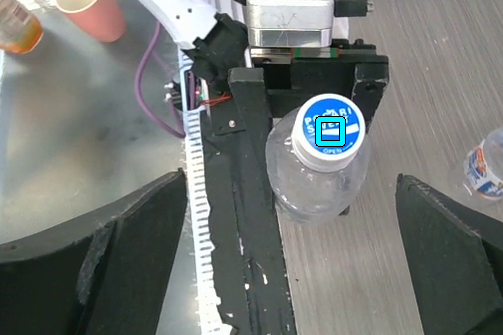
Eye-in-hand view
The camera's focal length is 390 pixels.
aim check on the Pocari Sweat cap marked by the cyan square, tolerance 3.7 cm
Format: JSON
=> {"result": true}
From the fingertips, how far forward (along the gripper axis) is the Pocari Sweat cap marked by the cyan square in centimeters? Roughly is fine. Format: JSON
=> {"result_cm": 2}
